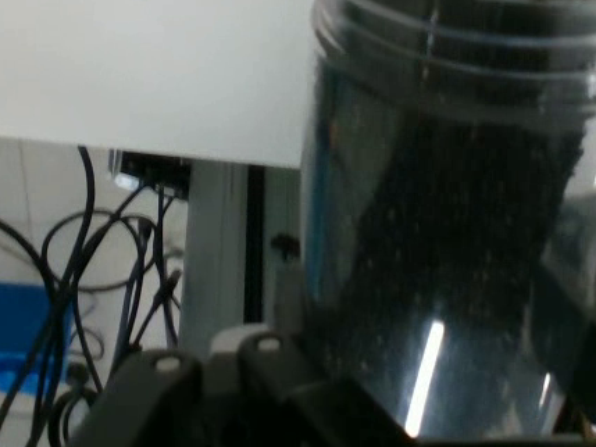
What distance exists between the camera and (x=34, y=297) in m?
1.70

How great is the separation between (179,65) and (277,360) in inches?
10.94

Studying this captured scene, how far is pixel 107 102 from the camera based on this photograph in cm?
41.1

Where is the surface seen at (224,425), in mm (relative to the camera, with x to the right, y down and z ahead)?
(-12, 33, 138)

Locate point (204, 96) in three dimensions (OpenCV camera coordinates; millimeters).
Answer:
(-46, -62, 410)

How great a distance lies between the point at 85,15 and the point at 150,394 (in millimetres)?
274

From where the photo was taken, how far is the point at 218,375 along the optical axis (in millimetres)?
141

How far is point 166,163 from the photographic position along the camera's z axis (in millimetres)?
859

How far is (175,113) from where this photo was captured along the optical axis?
420 mm

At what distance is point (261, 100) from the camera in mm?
415

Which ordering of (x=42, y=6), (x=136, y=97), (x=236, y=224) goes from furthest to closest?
(x=236, y=224), (x=136, y=97), (x=42, y=6)

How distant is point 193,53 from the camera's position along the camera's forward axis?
38.5cm

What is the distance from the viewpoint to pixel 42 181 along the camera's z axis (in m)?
1.35

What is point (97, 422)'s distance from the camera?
119mm

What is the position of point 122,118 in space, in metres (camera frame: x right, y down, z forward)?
(-0.088, -0.053, 0.422)

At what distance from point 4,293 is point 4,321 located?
0.06 m

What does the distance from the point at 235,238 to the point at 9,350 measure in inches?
43.29

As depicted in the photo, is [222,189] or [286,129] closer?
[286,129]

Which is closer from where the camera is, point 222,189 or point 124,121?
point 124,121

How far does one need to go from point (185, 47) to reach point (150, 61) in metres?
0.02

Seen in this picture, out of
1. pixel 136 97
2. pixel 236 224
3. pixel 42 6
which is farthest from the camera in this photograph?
pixel 236 224

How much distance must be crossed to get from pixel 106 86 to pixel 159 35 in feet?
0.15

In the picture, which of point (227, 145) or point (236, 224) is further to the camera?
point (236, 224)
